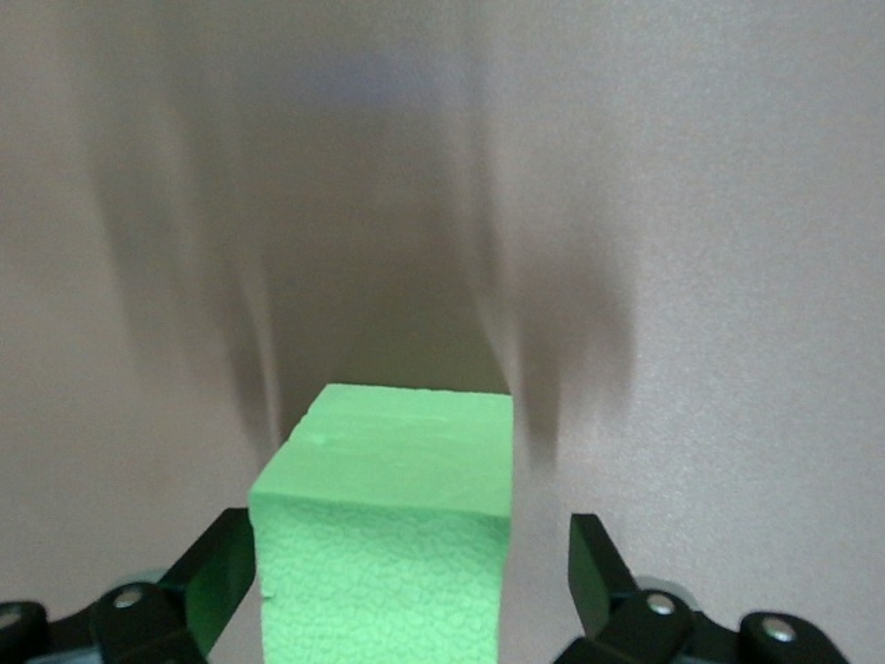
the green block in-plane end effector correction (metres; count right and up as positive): -0.004, 0.030
